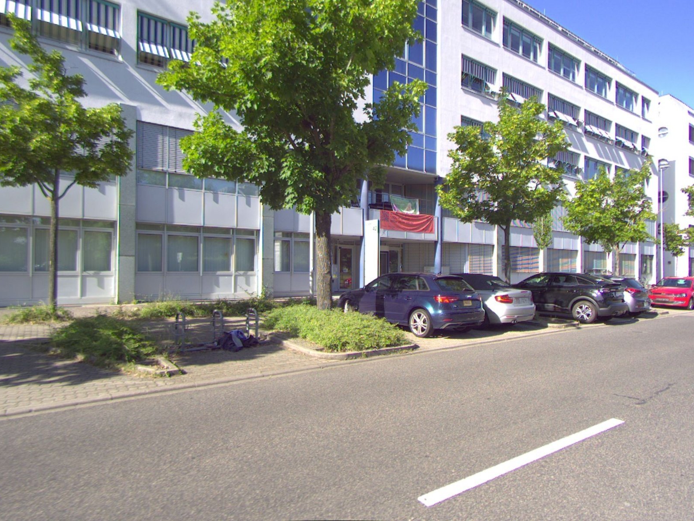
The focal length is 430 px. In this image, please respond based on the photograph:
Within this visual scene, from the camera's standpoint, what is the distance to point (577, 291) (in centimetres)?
1363

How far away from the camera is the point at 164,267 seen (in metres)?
15.9

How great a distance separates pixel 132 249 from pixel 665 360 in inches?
604

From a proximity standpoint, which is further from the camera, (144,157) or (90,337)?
(144,157)

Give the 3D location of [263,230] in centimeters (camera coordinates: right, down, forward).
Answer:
(-352, -119, 1782)

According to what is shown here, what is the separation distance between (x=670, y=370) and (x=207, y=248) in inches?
592

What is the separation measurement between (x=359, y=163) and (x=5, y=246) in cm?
1165

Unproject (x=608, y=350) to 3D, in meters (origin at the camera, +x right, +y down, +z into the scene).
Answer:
(5.00, 1.65, 8.26)

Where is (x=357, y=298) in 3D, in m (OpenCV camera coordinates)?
(0.28, 0.99, 11.47)

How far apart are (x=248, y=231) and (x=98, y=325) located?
36.7 feet

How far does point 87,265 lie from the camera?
48.0ft

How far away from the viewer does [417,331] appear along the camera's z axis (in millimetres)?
9872

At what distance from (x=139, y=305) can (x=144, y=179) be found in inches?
181

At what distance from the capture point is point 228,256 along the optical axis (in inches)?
682

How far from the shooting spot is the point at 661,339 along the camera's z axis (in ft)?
31.4

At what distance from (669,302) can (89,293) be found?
2459cm

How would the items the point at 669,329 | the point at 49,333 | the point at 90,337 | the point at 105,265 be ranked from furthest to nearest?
1. the point at 105,265
2. the point at 669,329
3. the point at 49,333
4. the point at 90,337

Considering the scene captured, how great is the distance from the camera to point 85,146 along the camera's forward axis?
1158 centimetres

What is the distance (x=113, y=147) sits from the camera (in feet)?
38.9

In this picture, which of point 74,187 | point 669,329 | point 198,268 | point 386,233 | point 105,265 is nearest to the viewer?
point 669,329

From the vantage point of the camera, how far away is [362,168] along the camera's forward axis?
392 inches

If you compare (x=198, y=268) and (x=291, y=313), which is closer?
(x=291, y=313)

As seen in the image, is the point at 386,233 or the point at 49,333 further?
the point at 386,233
